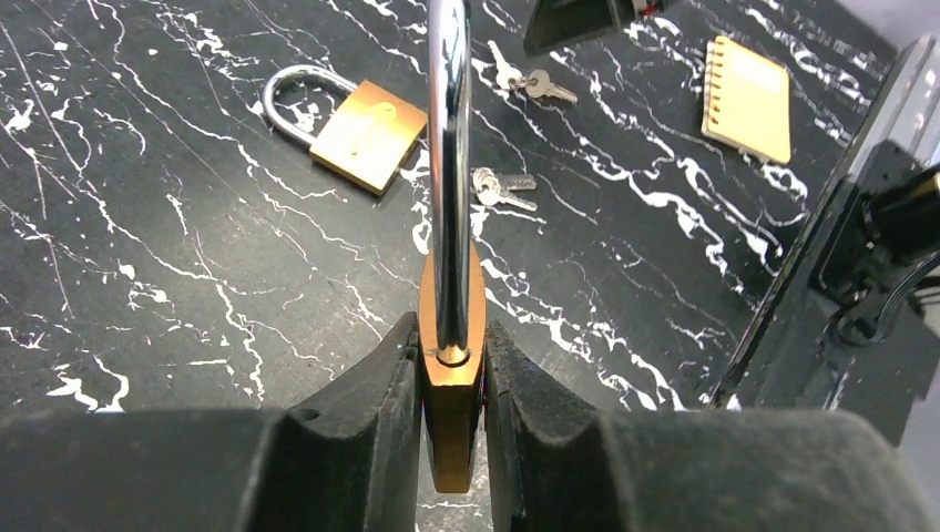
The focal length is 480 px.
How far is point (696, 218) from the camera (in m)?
0.359
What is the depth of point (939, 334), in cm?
37.7
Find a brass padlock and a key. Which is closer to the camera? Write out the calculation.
Brass padlock: at (364, 143), depth ≈ 29.5 cm
Key: at (540, 88), depth ≈ 36.5 cm
Depths: 29.5 < 36.5
Answer: brass padlock
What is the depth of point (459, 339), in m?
0.100
